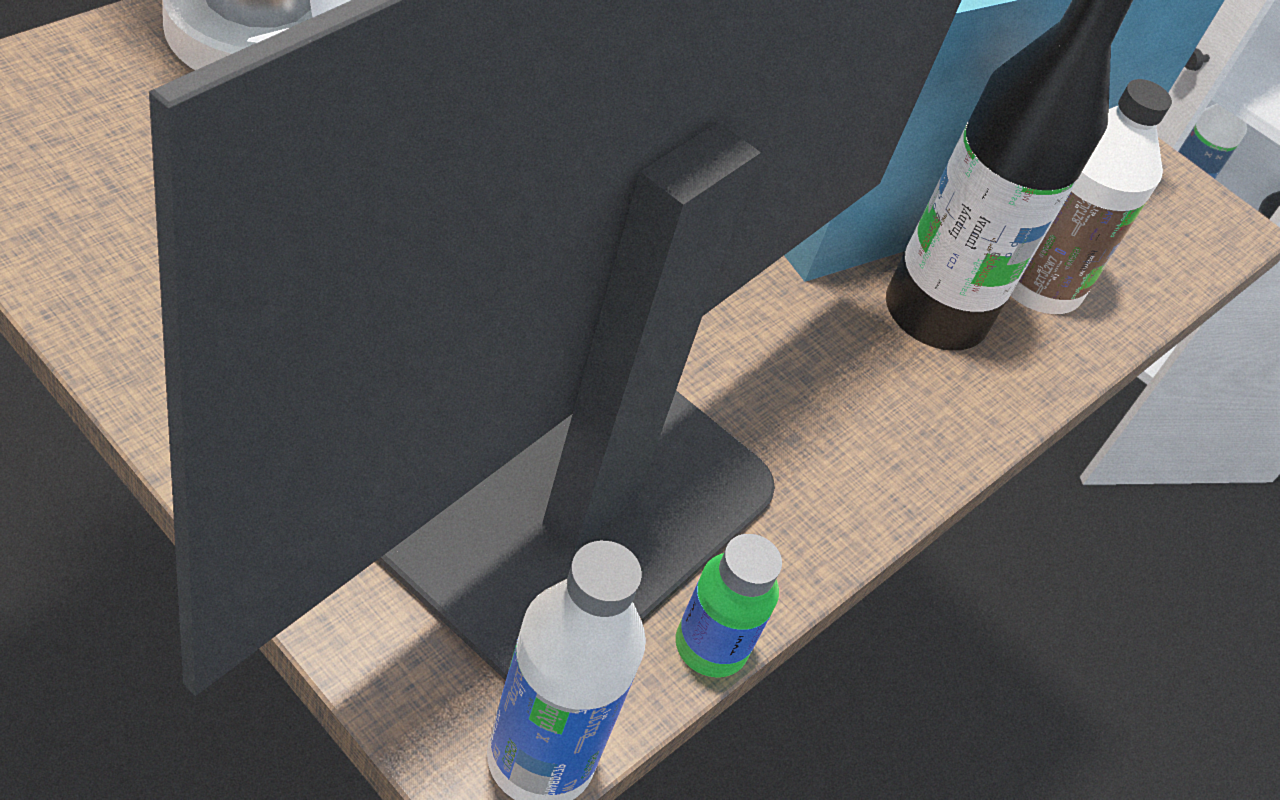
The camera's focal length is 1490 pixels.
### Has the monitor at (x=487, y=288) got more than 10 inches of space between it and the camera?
Yes.

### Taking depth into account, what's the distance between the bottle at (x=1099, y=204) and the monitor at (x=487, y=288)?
20.8 inches.

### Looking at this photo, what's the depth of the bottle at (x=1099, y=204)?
38.4 inches.

